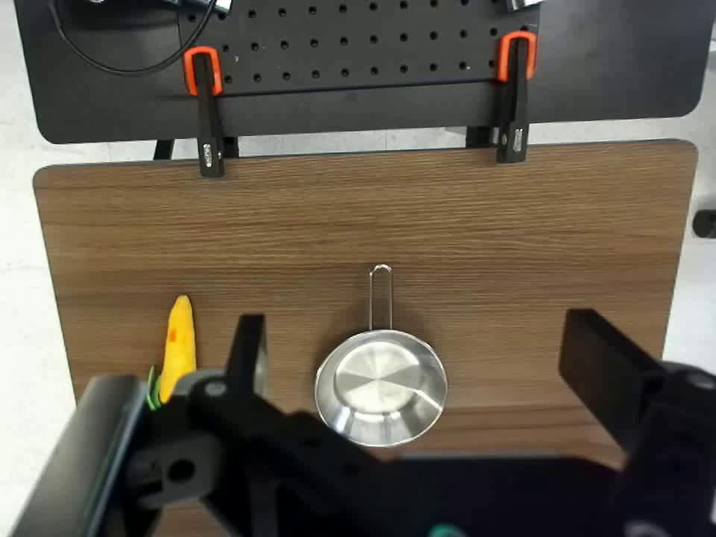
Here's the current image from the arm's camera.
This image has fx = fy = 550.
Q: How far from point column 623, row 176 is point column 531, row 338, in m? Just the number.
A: 0.181
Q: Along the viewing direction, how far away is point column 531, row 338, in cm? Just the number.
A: 58.3
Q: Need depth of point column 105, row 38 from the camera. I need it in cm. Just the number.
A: 45.2
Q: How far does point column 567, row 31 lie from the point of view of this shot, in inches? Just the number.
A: 18.7
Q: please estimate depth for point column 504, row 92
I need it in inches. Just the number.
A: 18.7
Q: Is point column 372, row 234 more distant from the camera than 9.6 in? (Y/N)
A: Y
